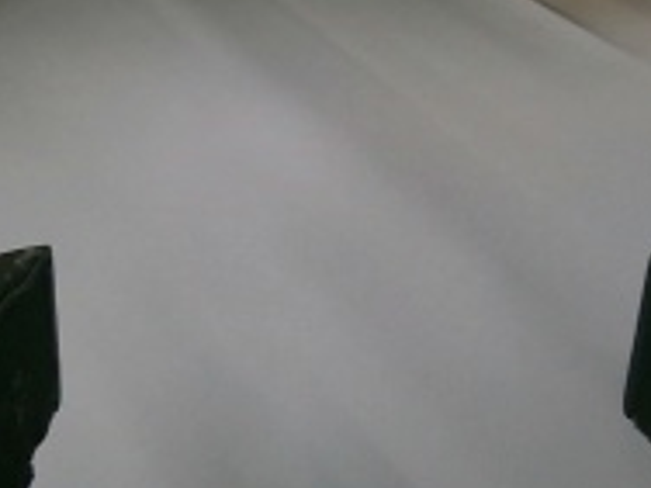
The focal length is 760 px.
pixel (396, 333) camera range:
162 mm
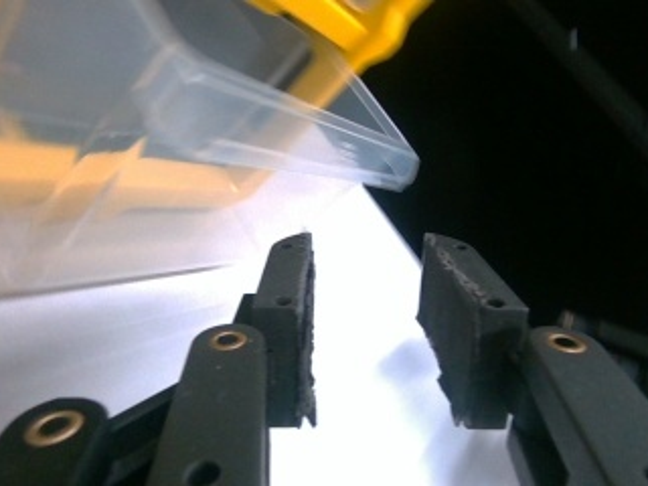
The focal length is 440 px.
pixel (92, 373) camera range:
142 mm
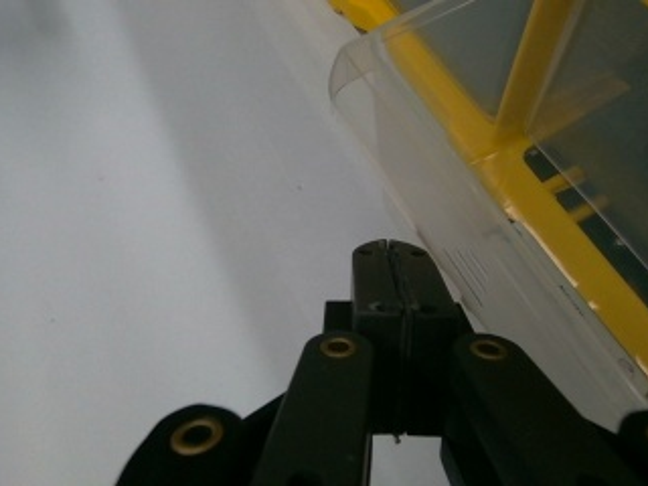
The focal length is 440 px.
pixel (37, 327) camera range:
209 mm
